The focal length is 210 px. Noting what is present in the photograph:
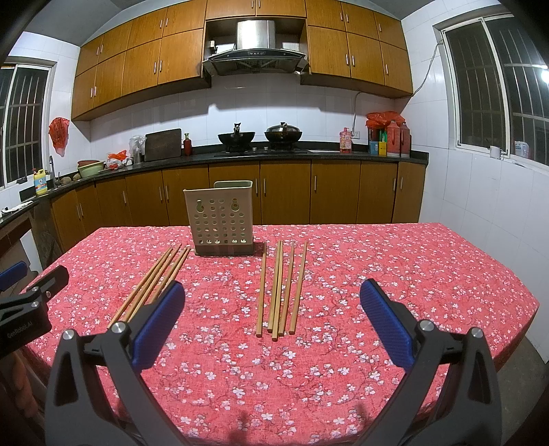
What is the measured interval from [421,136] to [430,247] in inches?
70.07

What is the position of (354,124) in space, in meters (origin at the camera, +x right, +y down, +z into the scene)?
(0.851, -1.052, 1.939)

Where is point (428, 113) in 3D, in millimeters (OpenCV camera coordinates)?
(1454, -1036, 1380)

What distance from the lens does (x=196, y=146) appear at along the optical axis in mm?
1905

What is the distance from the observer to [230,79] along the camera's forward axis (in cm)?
170.2

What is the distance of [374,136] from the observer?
188.8 centimetres

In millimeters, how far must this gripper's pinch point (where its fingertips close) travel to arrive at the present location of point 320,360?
150

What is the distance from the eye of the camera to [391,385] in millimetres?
151

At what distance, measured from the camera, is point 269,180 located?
1.530 meters

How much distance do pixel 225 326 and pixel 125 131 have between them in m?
2.473

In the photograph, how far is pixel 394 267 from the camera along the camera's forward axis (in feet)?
1.200

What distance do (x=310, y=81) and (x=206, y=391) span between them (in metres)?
2.182

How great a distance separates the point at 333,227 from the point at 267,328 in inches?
15.38

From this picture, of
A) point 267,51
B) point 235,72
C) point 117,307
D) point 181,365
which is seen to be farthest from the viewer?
point 235,72

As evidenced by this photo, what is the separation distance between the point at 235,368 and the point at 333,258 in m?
0.294

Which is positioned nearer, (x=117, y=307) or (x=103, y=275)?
(x=117, y=307)

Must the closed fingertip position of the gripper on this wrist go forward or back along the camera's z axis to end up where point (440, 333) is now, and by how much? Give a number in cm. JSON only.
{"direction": "back", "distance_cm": 7.4}

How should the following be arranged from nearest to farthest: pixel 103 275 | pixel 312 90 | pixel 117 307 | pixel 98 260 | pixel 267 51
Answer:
pixel 117 307 < pixel 103 275 < pixel 98 260 < pixel 267 51 < pixel 312 90

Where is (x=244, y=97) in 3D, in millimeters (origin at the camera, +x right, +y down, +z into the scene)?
(-286, -1232, 1782)

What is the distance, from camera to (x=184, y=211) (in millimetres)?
1557

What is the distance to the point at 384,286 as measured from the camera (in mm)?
316

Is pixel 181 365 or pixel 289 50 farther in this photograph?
pixel 289 50

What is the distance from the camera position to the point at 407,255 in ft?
1.349

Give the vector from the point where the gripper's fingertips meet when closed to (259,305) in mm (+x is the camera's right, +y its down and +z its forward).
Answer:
(-21, 82, 160)

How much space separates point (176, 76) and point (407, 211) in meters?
2.413

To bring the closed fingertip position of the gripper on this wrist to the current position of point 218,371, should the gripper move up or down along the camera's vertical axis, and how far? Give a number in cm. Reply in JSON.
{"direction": "down", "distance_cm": 12.7}

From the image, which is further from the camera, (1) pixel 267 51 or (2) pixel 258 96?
(2) pixel 258 96
